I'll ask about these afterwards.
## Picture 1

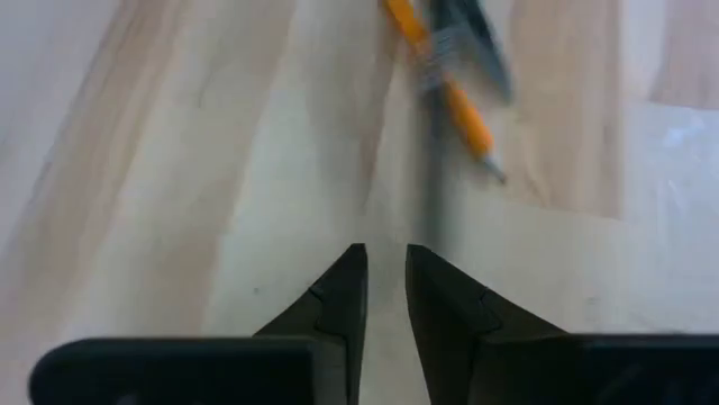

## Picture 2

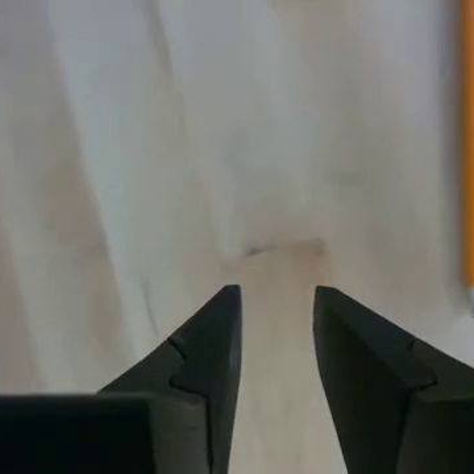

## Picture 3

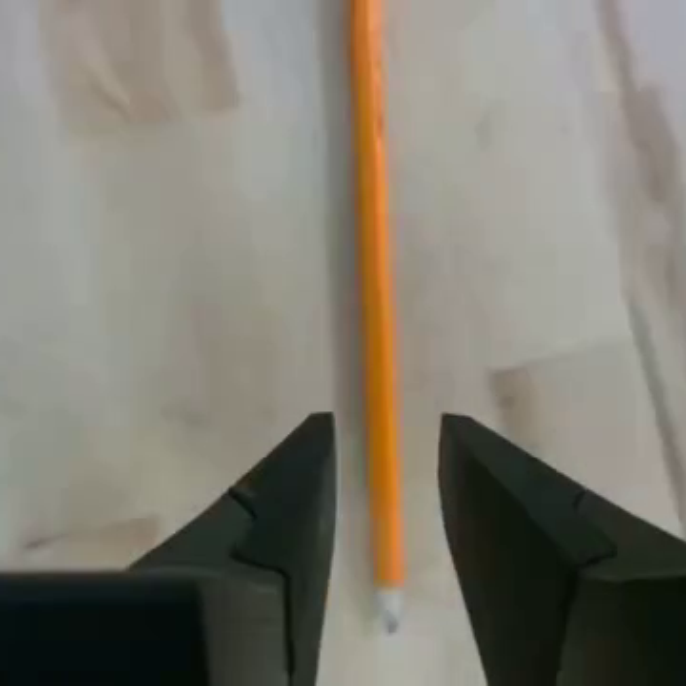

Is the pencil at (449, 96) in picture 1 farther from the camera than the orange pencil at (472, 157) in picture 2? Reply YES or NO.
NO
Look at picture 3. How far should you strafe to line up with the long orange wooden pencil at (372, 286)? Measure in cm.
left 0.3
